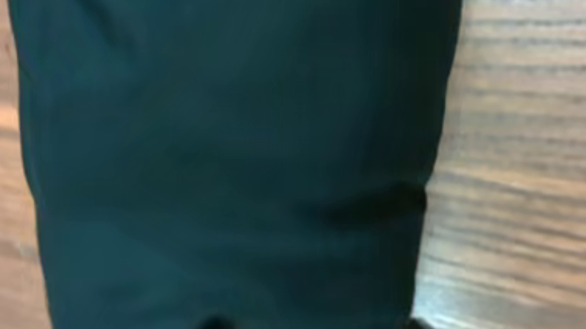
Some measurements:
Query: Can you tell how far the surface at (303, 166) is from the camera? Answer in centimeters.
Result: approximately 17.9 centimetres
Query: From the camera, how far is the surface at (163, 128)? Answer in centimeters.
Result: approximately 19.0 centimetres
Query: What depth does the camera see the surface at (541, 209) at? Answer in centimeters.
Result: approximately 18.7 centimetres
Query: Please tell me the depth of the surface at (396, 278) as seen from the camera. Answer in centimeters.
Result: approximately 19.1 centimetres
